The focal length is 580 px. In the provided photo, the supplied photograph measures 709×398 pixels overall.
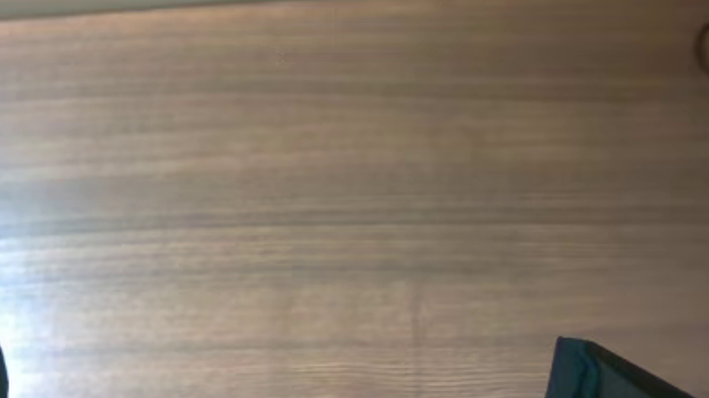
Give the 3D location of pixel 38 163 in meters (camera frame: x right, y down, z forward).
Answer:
(-0.289, -0.031, 0.491)

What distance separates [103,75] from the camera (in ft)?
1.72

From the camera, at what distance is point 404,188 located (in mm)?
513

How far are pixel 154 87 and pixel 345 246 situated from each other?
0.23 meters

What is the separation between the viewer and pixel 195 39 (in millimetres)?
544

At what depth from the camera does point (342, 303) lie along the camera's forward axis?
0.48 m

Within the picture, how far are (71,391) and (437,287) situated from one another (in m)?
0.30

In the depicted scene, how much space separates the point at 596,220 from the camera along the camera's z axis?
0.52 metres

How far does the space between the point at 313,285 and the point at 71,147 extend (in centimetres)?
25.5

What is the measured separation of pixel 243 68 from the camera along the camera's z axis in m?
0.54

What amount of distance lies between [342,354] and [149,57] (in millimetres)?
329

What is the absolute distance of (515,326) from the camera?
19.03 inches

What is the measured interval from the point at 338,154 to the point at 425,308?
5.93 inches

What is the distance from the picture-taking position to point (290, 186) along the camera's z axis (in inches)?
19.87

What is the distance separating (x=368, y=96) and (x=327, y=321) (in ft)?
0.69

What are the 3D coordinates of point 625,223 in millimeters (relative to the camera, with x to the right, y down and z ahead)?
(228, 20, 519)

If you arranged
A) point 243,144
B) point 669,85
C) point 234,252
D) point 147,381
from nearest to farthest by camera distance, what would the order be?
point 147,381 → point 234,252 → point 243,144 → point 669,85

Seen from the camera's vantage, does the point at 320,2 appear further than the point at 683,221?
Yes

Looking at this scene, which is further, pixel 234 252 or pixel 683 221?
pixel 683 221

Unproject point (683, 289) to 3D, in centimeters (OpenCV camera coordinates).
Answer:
(26.5, 7.2, 50.5)

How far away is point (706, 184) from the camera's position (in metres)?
0.54

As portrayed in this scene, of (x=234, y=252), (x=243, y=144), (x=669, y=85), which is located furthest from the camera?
(x=669, y=85)

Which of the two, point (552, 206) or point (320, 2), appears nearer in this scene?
point (552, 206)
